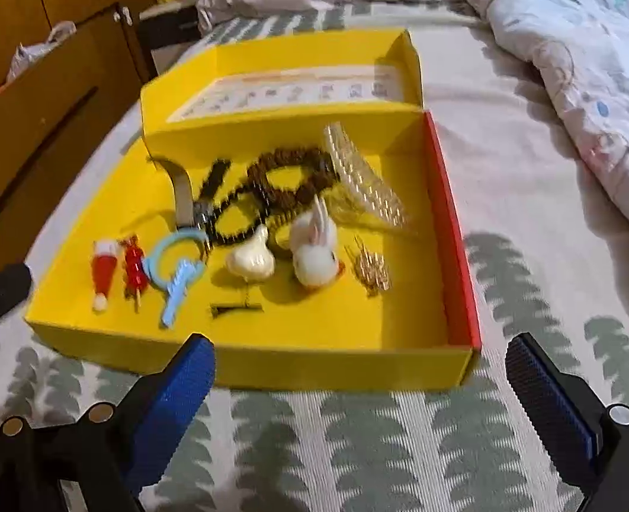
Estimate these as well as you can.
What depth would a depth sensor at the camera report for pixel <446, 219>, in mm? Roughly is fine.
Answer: It's 234 mm away.
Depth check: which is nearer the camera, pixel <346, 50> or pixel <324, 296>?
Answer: It's pixel <324, 296>.
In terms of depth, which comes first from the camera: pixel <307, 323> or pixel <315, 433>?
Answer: Pixel <315, 433> is nearer the lens.
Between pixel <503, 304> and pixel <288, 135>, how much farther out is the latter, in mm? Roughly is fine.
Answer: My estimate is 133 mm.
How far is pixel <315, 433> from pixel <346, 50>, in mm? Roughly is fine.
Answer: Close to 532 mm.
